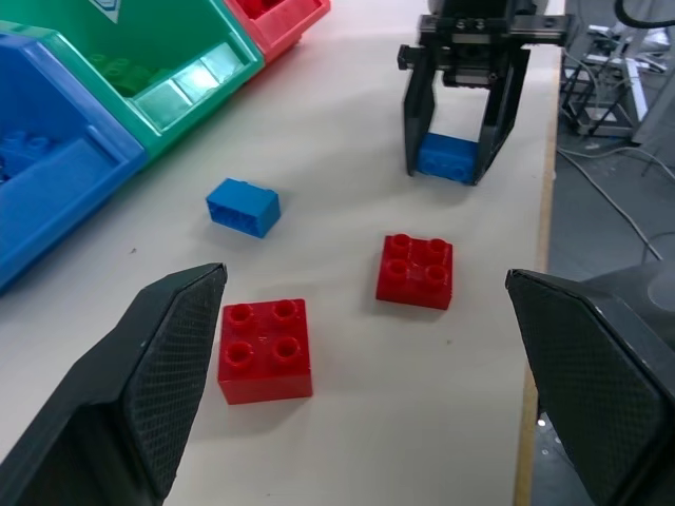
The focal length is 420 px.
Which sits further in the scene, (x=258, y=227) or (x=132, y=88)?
(x=132, y=88)

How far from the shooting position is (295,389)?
0.14m

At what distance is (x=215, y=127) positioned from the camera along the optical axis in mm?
283

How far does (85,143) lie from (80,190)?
2.5 centimetres

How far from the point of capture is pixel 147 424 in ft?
0.20

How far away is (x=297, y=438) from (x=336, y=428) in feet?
0.04

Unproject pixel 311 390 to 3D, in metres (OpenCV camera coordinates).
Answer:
(-0.009, 0.048, 0.146)

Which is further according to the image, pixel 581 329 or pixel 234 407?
pixel 234 407

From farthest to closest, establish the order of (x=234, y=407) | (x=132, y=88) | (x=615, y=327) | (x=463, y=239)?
1. (x=132, y=88)
2. (x=463, y=239)
3. (x=234, y=407)
4. (x=615, y=327)

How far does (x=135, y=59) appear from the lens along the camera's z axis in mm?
313

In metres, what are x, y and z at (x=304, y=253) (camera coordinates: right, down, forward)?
(-0.016, -0.001, 0.201)

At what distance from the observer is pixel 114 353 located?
0.06m

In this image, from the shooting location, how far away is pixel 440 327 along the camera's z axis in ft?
0.56

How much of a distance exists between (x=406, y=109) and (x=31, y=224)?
0.633ft

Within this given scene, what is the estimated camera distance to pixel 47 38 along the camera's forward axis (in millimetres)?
196

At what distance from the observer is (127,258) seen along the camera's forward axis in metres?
0.20

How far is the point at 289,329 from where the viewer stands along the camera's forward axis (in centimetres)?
15.1

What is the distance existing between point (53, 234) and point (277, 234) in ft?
0.32

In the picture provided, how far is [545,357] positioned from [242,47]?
0.27 meters

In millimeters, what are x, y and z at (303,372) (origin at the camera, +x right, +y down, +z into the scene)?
(-11, 39, 139)

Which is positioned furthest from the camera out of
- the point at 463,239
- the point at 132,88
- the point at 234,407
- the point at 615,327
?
the point at 132,88

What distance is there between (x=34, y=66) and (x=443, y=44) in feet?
0.67
